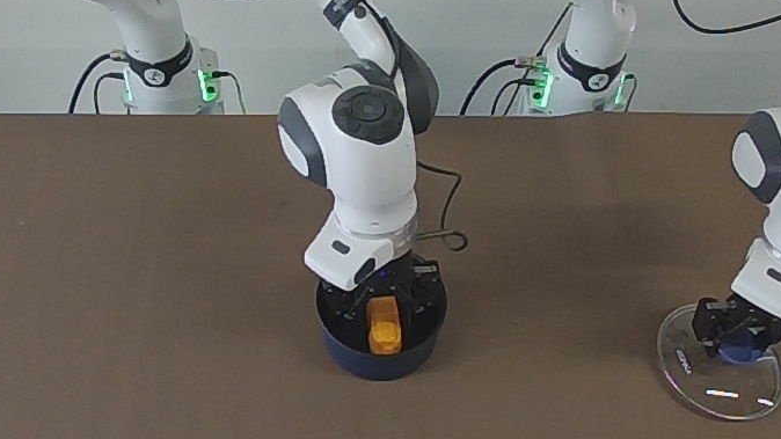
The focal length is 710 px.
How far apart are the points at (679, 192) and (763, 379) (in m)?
0.325
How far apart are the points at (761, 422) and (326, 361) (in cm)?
57.1
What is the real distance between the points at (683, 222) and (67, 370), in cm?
92.8
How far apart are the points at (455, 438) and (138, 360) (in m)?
0.434
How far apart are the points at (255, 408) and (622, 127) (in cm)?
77.5
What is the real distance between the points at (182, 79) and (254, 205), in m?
0.365
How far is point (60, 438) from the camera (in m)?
0.896
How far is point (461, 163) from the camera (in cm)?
118.2
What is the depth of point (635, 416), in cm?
92.0
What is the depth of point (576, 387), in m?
0.947
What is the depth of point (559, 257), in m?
1.074
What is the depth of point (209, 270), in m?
1.047
